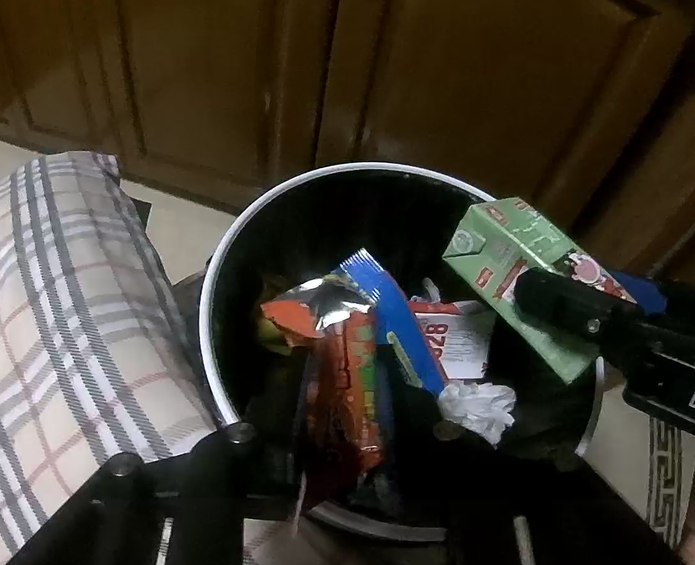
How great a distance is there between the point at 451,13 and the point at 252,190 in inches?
19.65

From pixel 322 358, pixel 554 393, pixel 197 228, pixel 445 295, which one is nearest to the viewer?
pixel 322 358

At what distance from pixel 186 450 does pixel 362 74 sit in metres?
0.517

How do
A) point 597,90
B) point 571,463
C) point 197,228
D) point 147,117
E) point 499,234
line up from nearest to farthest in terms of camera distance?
point 571,463 → point 499,234 → point 597,90 → point 147,117 → point 197,228

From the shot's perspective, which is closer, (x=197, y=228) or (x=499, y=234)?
(x=499, y=234)

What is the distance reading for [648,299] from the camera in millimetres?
142

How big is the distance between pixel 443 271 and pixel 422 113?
346 millimetres

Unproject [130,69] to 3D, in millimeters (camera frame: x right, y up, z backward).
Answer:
(-401, 386, -567)

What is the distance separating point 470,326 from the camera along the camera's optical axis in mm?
247

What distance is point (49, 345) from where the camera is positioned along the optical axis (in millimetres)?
144

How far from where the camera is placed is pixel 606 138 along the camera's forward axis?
1.503 feet

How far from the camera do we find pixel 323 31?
1.485ft

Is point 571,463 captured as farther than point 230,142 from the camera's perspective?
No

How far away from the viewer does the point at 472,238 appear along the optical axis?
0.161 m

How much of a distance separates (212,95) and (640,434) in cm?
116.3

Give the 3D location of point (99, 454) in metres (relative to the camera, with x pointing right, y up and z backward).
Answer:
(-0.099, -0.071, -0.125)

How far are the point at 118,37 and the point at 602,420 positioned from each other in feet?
4.088

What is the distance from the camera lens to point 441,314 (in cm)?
24.5

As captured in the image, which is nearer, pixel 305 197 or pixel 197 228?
pixel 305 197

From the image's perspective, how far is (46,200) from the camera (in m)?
0.191

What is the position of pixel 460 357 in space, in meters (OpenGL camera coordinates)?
(0.073, -0.049, -0.246)

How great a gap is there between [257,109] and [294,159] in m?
0.111

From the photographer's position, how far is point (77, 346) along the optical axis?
0.473 feet
